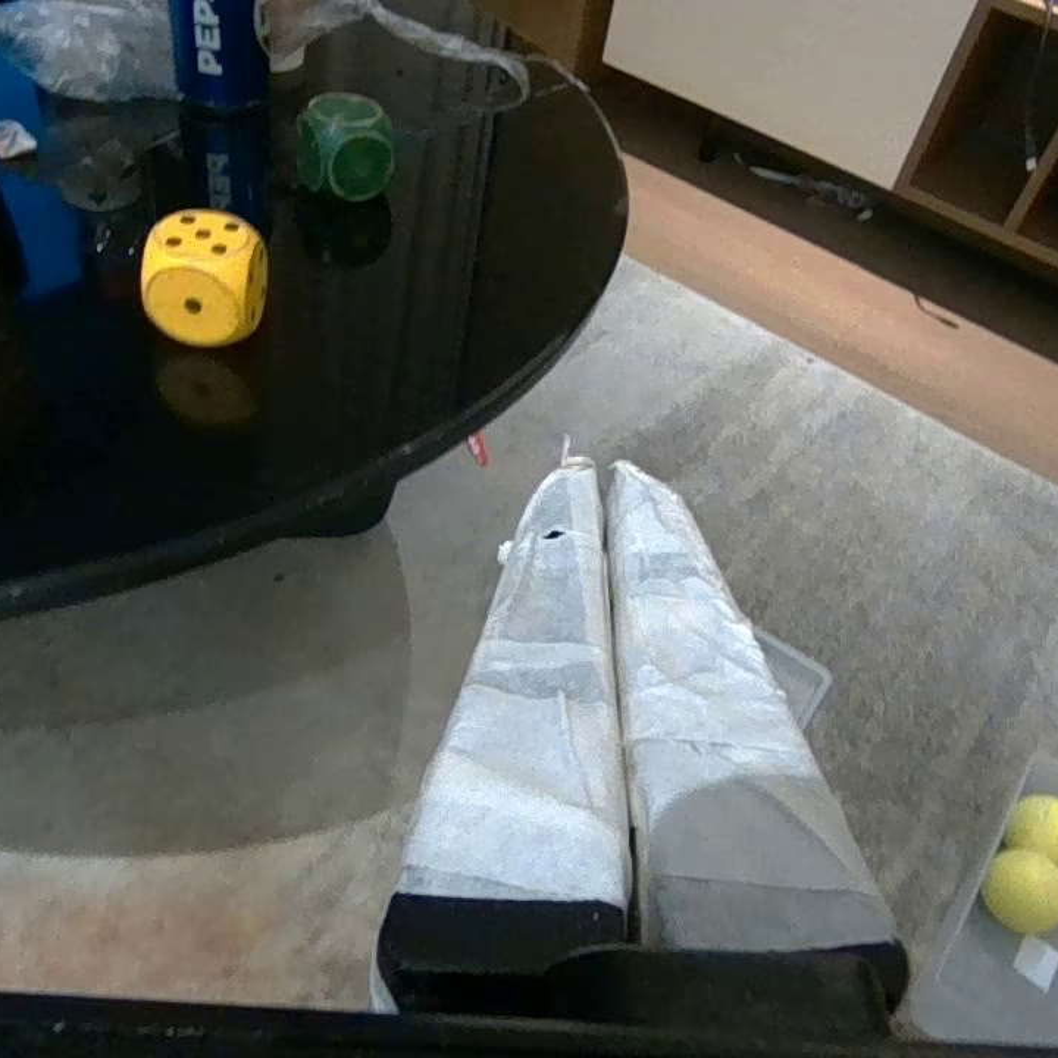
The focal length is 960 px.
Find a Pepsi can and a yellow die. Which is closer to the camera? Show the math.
Pepsi can: pixel (224, 78), depth ~ 64.5 cm
Yellow die: pixel (204, 252), depth ~ 44.9 cm
Compare the depths: 44.9 < 64.5
Closer to the camera: yellow die
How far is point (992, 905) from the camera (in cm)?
78.9
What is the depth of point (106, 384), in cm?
44.7
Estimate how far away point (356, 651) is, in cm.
90.1
